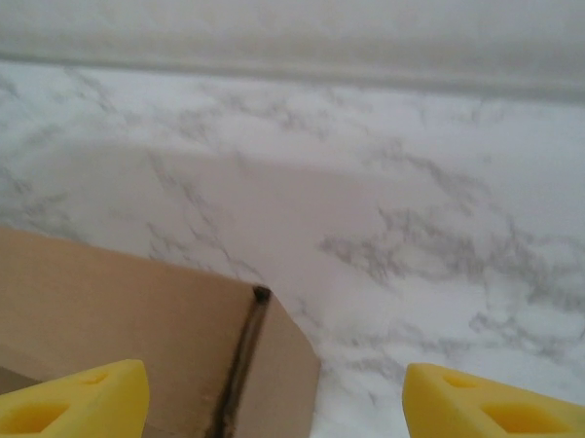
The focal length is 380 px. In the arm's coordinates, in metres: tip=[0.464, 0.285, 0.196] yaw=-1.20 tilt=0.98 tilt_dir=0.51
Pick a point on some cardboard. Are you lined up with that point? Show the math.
Cardboard: at (216, 378)
Where the gripper would land if lowered straight down: (332, 427)
Offset right in the image ≈ -0.027 m
Offset up in the image ≈ 0.007 m
Image right, in the arm's axes = (cos(yaw), sin(yaw)) = (cos(-1.20), sin(-1.20)) = (0.362, -0.932)
Image up, in the arm's axes = (-sin(yaw), cos(yaw)) = (0.932, 0.362)
Move = offset right × image right + offset up × image up = -0.027 × (0.362, -0.932) + 0.007 × (0.932, 0.362) = (-0.003, 0.028) m
Target = tip + move = (0.464, 0.285) + (-0.003, 0.028) = (0.461, 0.313) m
Distance to move = √((-0.003)² + 0.028²) = 0.028 m
Lined up (within 0.02 m)? 0.028 ≥ 0.02, so no
